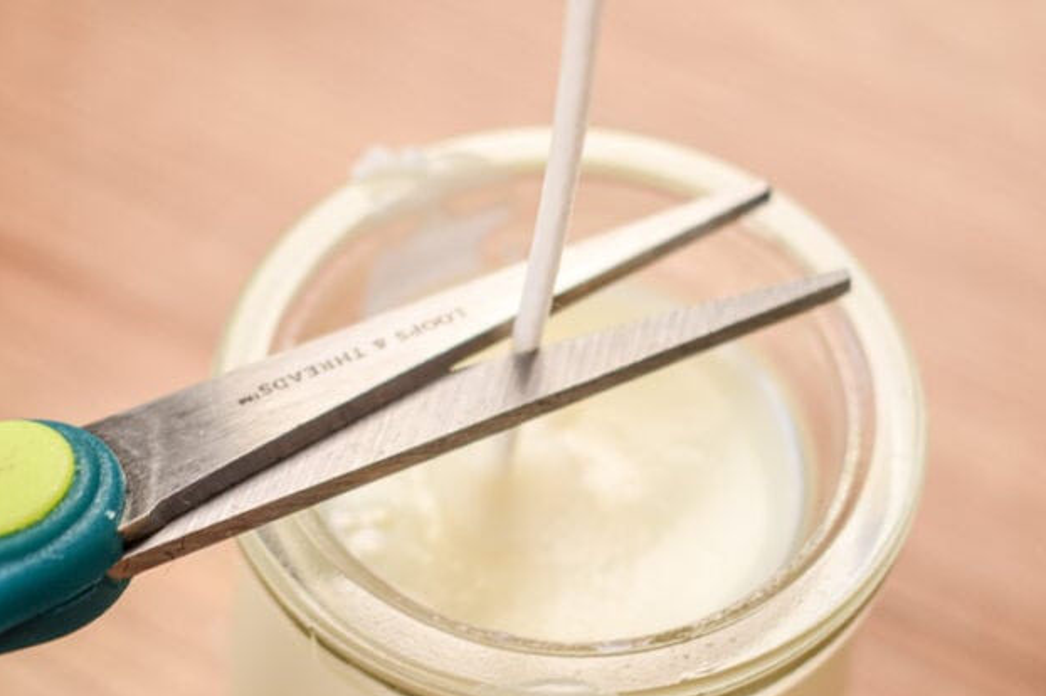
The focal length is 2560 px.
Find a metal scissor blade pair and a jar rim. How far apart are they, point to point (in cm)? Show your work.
Metal scissor blade pair: at (476, 412), depth: about 24.4 cm
Jar rim: at (594, 664), depth: about 24.4 cm
Difference in the image plane: about 2.7 cm
Depth difference = 24.4 - 24.4 = 0.0 cm
Total distance = sqrt(difference in the image plane^2 + depth difference^2) = sqrt(2.7^2 + 0.0^2) = 2.7 cm
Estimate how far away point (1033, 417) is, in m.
0.348
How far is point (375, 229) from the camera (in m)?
0.276
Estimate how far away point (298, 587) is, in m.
0.248
